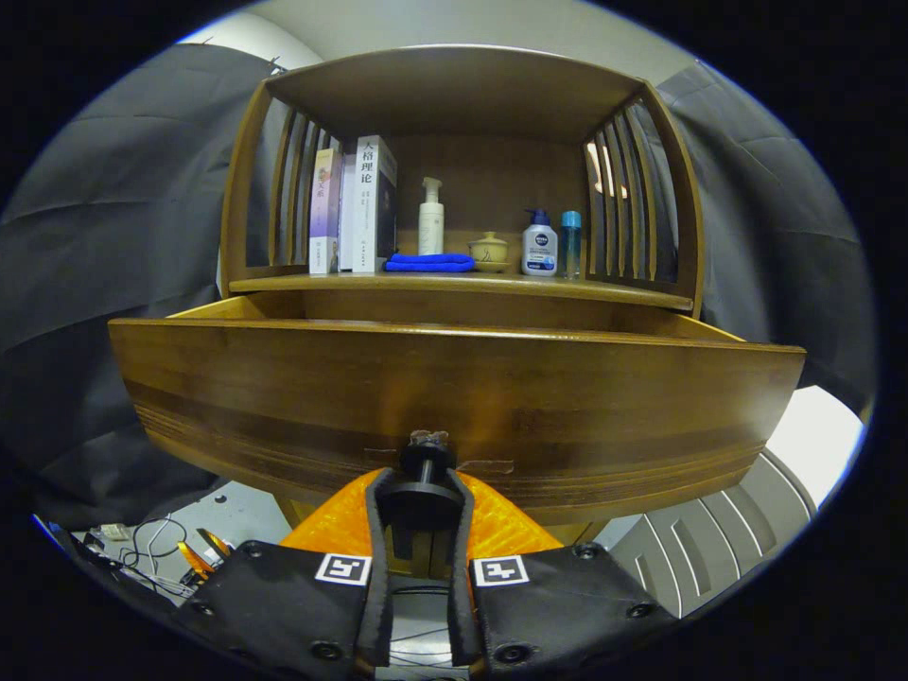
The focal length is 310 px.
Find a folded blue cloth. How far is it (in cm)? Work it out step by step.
Position in the image: (428, 262)
Edge pixels: (386, 262), (475, 262)
Apparent span = 475 − 386 = 89 px
Real span ≈ 13.5 cm
Depth = focal length × real span ÷ apparent span = 310 × 13.5 ÷ 89 = 47.0 cm
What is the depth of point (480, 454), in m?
0.150
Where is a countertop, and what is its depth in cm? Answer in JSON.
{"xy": [628, 291], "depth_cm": 26.1}
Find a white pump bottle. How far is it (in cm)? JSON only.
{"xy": [431, 217], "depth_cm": 48.0}
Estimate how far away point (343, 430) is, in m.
0.153
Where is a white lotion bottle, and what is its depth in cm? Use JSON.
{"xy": [539, 247], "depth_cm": 48.4}
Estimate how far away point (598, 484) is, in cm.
15.0
